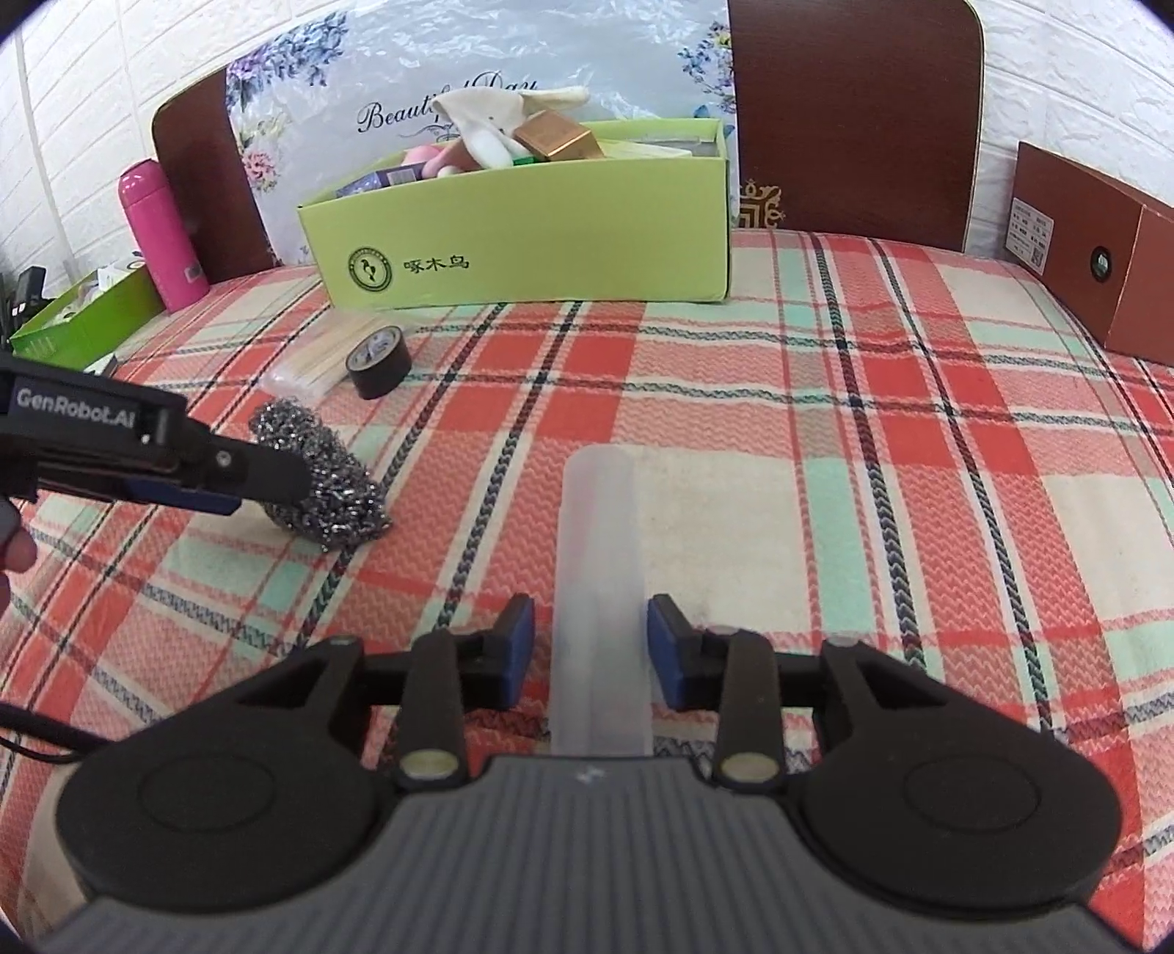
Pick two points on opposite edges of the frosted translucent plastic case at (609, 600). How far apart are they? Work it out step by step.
Physical size ≈ 2.3 cm
Edge pixels: (554, 602), (644, 600)
Apparent size = √((644 − 554)² + (602 − 600)²) = 90 px
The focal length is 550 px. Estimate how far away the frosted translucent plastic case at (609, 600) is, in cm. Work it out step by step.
Distance = focal length × physical size / apparent size = 550 × 2.3 / 90 = 14.1 cm
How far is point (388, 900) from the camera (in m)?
0.035
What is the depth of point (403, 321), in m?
0.319
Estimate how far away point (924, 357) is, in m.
0.249
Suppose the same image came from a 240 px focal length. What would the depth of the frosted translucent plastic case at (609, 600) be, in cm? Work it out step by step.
Distance = focal length × physical size / apparent size = 240 × 2.3 / 90 = 6.1 cm
